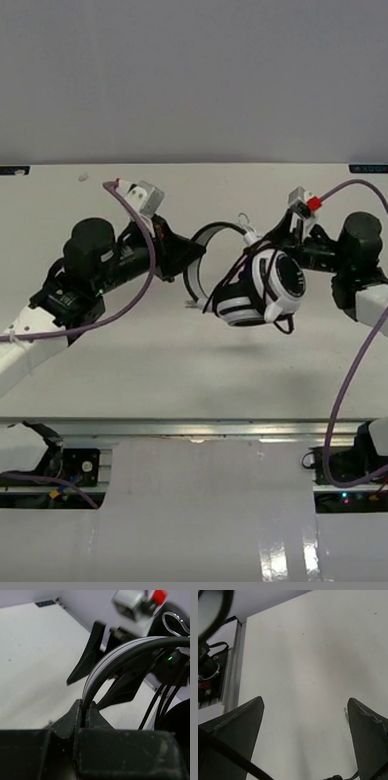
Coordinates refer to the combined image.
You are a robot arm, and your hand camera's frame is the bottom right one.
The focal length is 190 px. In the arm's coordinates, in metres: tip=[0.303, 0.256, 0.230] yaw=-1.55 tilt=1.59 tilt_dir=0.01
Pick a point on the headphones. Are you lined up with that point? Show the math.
Headphones: at (202, 617)
Where the gripper would land if lowered straight down: (344, 772)
Gap right in the picture ≈ -0.067 m
Gap up in the picture ≈ 0.049 m
Picture right, in the arm's axes = (cos(yaw), sin(yaw)) = (cos(-1.55), sin(-1.55)) = (0.021, -1.000)
Picture up, in the arm's axes = (-sin(yaw), cos(yaw)) = (1.000, 0.021)
Move = gap right × picture right + gap up × picture up = -0.067 × (0.021, -1.000) + 0.049 × (1.000, 0.021) = (0.048, 0.068) m
New position = tip + move = (0.303, 0.256) + (0.048, 0.068) = (0.351, 0.324) m
Distance to move = √(0.048² + 0.068²) = 0.083 m
Lined up (within 0.02 m)? 0.083 ≥ 0.02, so no
